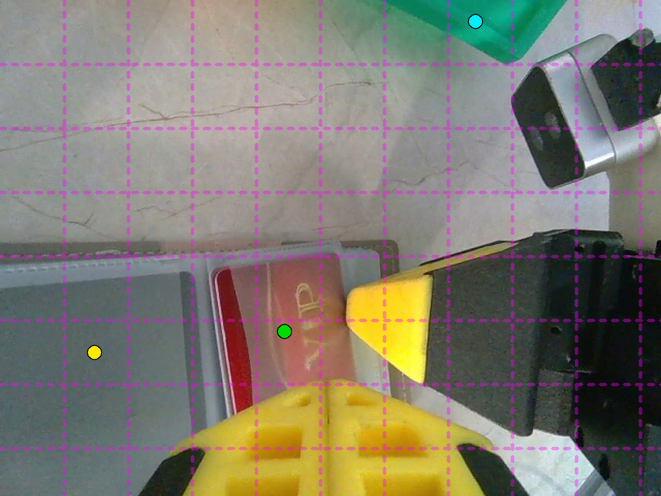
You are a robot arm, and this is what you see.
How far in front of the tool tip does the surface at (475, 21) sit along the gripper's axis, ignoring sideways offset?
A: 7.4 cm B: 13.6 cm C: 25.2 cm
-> B
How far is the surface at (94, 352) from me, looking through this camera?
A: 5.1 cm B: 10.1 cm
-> B
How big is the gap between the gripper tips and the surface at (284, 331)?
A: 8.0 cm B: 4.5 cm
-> B
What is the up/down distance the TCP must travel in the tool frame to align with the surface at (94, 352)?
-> Up 0.5 cm
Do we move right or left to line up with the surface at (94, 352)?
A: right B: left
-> B
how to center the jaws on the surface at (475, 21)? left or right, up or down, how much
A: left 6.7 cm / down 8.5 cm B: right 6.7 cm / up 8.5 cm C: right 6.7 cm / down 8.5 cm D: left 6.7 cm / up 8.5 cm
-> B
